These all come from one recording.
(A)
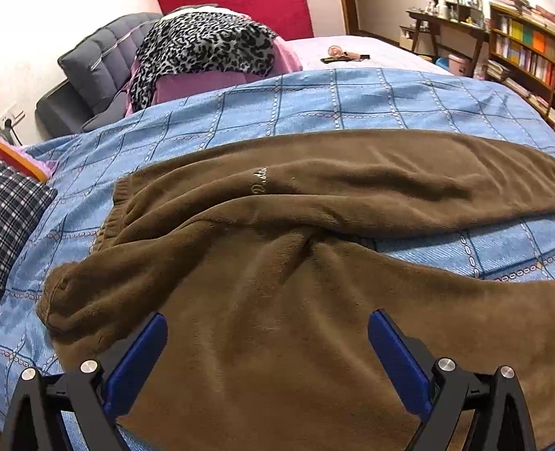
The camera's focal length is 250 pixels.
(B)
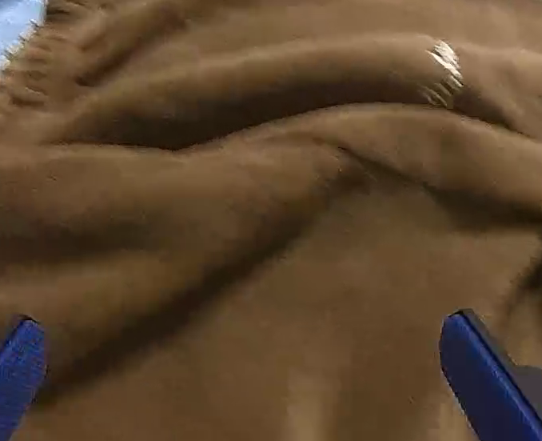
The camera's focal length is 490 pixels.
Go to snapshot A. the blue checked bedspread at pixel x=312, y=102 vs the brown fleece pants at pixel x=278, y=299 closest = The brown fleece pants
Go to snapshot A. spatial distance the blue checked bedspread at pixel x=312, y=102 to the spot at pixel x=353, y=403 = 0.53 metres
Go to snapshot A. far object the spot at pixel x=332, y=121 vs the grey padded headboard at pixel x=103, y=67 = The grey padded headboard at pixel x=103, y=67
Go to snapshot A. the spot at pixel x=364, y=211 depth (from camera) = 0.26 metres
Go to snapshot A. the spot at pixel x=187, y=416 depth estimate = 0.15 metres
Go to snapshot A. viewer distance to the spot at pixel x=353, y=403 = 0.15 metres
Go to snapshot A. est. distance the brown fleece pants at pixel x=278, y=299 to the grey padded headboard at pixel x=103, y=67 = 1.48 metres
